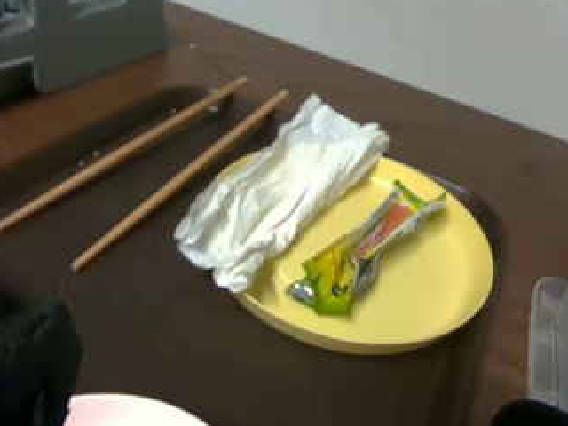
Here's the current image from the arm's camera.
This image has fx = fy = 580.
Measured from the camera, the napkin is 36 cm away.
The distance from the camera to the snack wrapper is 34 cm.
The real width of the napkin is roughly 6 cm.
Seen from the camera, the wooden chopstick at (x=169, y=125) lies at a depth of 43 cm.
